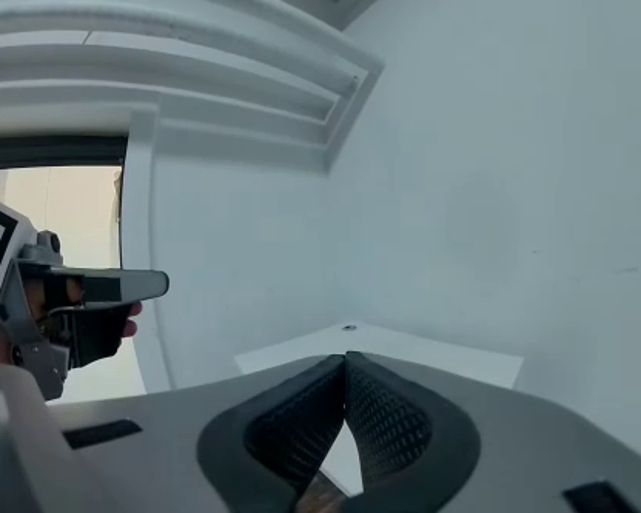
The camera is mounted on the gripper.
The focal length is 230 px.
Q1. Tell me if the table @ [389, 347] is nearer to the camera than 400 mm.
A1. no

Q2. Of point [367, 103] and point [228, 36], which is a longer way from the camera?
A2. point [367, 103]

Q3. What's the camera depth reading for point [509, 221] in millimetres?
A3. 583 mm

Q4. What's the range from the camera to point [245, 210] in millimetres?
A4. 1098 mm

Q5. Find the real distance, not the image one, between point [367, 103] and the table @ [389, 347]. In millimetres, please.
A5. 1139 mm

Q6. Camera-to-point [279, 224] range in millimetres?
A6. 1192 mm

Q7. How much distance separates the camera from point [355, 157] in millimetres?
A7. 1142 mm

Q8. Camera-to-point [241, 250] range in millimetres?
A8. 1081 mm

